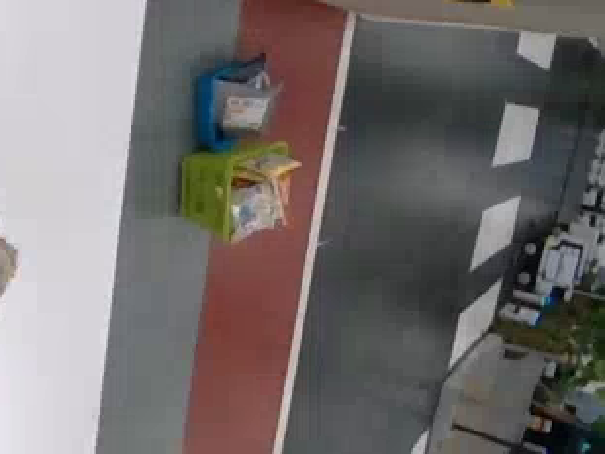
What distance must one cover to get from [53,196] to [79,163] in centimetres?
3.8

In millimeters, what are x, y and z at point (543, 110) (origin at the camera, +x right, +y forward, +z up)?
(2549, 8359, 1236)

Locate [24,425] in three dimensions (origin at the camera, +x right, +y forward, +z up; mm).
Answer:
(-245, 658, -175)

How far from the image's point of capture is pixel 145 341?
2.306 metres

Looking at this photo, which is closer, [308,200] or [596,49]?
[308,200]

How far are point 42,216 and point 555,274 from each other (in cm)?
924.6

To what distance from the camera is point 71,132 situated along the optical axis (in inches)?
24.79

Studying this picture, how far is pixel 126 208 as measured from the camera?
2070mm

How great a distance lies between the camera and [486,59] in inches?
217.68

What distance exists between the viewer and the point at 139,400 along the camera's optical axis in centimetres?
235.9

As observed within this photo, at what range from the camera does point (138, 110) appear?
2.021 m

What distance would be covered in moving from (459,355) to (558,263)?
2.628 metres

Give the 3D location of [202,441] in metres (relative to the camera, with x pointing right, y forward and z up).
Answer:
(-0.371, 2.814, -0.795)

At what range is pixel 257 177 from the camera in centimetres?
222.8

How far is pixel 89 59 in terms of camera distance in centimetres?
63.0

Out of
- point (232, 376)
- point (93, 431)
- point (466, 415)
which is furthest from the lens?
point (466, 415)

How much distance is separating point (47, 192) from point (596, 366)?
29.548 feet

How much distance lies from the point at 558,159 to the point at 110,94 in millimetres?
10370

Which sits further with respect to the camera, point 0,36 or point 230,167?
point 230,167

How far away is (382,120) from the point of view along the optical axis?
12.572ft

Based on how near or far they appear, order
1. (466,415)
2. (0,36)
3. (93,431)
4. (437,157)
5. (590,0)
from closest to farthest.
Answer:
(0,36) → (93,431) → (590,0) → (437,157) → (466,415)

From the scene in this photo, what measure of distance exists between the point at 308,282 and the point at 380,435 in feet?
7.404

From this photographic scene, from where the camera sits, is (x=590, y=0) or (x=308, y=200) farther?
(x=308, y=200)
